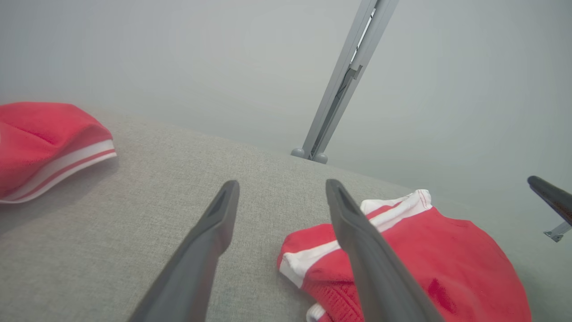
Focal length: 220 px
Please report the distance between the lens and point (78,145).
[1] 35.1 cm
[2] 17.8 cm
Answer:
[2] 17.8 cm
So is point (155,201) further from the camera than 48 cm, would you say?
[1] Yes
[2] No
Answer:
[2] No
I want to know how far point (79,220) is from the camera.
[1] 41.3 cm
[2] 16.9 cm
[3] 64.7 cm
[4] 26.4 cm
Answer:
[2] 16.9 cm
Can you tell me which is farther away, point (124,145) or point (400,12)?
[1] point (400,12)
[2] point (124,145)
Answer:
[1] point (400,12)
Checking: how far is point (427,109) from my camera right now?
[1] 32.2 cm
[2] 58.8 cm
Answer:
[2] 58.8 cm
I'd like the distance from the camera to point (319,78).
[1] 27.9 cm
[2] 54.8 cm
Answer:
[2] 54.8 cm
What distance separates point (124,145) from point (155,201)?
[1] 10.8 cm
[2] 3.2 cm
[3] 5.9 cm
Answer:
[1] 10.8 cm
